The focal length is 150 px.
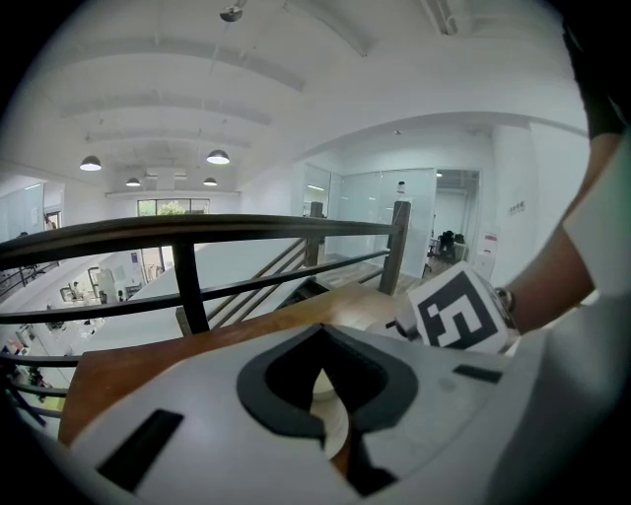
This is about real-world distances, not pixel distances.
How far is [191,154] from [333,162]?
447.1 cm

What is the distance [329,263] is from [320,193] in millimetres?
3444

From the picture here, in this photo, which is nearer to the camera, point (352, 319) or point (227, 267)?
point (352, 319)

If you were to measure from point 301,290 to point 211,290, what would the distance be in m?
2.04

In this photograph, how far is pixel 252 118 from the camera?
8.928 feet

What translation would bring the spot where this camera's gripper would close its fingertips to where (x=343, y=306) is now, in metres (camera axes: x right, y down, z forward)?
(0.088, 0.140, 0.395)

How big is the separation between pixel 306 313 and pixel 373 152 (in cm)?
403.3

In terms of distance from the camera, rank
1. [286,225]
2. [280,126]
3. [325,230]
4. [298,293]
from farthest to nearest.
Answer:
1. [280,126]
2. [298,293]
3. [325,230]
4. [286,225]

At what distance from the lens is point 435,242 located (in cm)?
450.7

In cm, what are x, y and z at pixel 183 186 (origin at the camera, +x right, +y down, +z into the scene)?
(-474.2, -232.8, 402.5)

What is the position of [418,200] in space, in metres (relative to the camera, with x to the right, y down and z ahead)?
(2.154, -1.083, 2.699)

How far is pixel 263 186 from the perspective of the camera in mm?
3814

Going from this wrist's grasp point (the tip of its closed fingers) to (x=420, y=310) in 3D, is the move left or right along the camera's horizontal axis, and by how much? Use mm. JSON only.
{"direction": "right", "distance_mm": 84}

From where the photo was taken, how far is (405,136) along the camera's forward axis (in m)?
2.47

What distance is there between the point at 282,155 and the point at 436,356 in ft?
11.60

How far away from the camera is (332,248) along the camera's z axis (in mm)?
4212

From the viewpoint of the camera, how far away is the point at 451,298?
0.294 feet

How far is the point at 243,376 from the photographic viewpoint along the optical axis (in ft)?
0.15

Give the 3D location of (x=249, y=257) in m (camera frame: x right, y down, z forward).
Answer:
(-0.882, 0.080, 1.873)

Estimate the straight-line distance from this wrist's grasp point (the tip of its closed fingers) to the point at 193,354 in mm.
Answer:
355

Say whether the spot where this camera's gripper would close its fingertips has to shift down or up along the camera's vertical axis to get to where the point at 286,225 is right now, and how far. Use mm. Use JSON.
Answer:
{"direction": "up", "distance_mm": 144}

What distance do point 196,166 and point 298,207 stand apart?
175.35 inches

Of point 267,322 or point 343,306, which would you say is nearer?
point 267,322

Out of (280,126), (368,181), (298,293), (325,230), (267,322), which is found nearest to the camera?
(267,322)

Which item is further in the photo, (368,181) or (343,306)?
(368,181)

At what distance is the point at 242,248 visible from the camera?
179.8cm

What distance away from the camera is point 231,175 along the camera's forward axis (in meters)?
4.91
